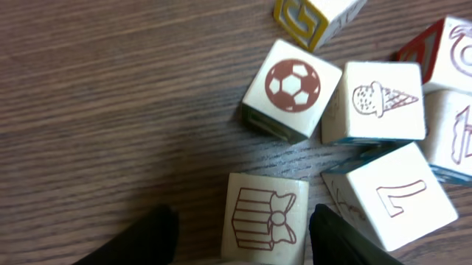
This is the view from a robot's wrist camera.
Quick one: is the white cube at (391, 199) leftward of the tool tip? no
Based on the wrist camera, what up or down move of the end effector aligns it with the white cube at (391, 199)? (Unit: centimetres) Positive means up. +1.4
